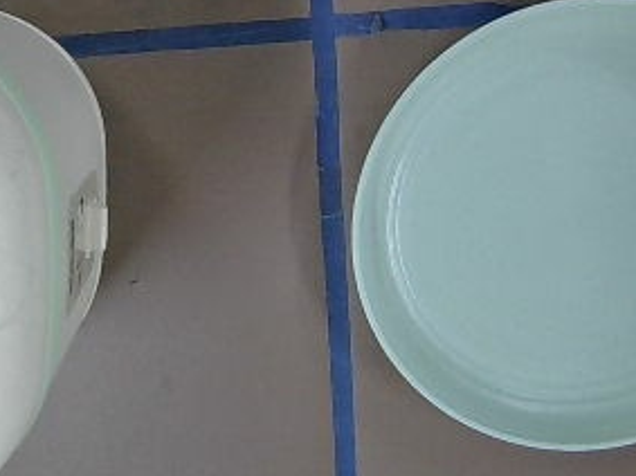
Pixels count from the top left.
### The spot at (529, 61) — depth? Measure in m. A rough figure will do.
About 0.45 m.

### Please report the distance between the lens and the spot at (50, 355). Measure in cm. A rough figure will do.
It's 33 cm away.

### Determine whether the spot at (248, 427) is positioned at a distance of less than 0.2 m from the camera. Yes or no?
No.

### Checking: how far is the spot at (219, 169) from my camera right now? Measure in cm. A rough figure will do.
About 47 cm.

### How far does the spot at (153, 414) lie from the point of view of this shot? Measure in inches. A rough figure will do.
About 20 in from the camera.

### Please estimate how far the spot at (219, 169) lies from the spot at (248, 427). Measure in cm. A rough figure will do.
Around 13 cm, point to point.

